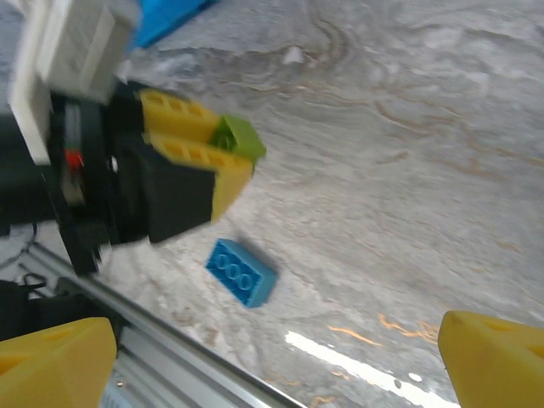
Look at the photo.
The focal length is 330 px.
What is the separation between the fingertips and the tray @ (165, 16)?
0.436 m

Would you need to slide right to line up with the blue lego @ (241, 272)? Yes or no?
No

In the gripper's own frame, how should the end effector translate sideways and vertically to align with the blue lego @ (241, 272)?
Left 0.027 m; down 0.101 m

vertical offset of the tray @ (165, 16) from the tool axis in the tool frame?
Up 0.109 m

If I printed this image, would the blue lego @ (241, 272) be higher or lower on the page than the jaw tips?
Higher

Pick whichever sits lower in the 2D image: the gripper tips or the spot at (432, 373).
The spot at (432, 373)

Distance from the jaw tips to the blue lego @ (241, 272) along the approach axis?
0.162 m

